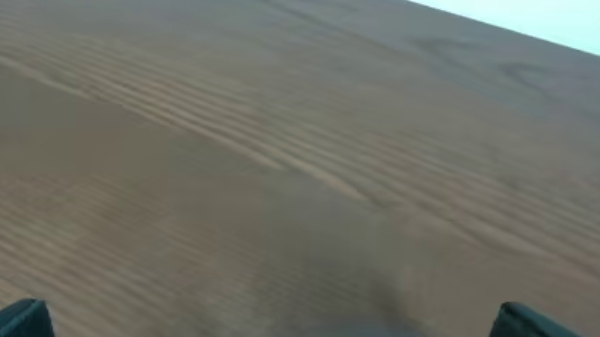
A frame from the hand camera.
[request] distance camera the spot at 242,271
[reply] 26.7 cm
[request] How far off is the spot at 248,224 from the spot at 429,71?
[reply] 26.4 cm
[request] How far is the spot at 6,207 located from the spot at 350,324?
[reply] 20.8 cm
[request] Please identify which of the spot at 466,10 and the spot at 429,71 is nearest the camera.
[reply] The spot at 429,71
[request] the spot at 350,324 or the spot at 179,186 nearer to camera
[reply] The spot at 350,324
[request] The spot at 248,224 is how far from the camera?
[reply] 29.2 cm
